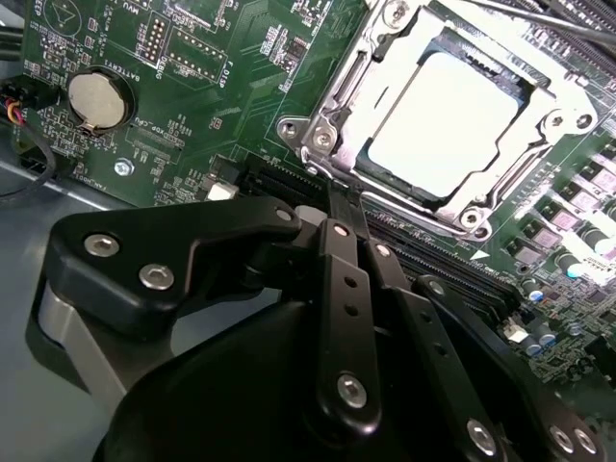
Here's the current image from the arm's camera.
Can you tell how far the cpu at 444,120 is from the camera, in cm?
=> Close to 13.4 cm.
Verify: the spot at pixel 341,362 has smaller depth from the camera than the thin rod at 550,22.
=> yes
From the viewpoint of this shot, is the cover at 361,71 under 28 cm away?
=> yes
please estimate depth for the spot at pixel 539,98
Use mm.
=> It's roughly 130 mm from the lens.
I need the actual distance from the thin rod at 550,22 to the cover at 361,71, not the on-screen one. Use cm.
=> It's about 6.2 cm.
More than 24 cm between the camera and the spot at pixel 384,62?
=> no
